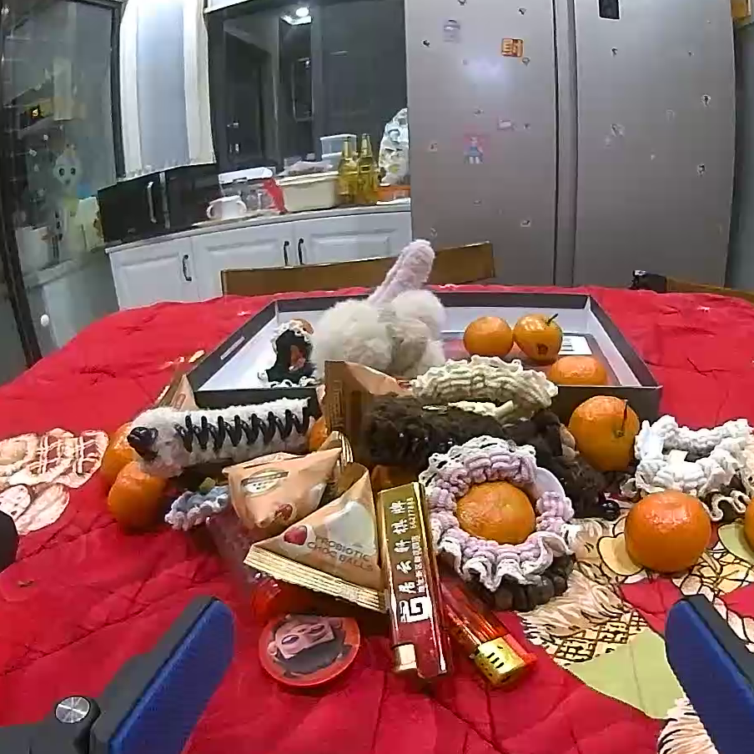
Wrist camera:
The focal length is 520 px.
> Once the image is turned upside down by a half-turn rotation, is the lighter on the right or left of the round red token near <308, 647>?
Left
> Measuring each object's horizontal distance from the right edge of the image, which is closer, the lighter or the round red token near <308, 647>?
The lighter
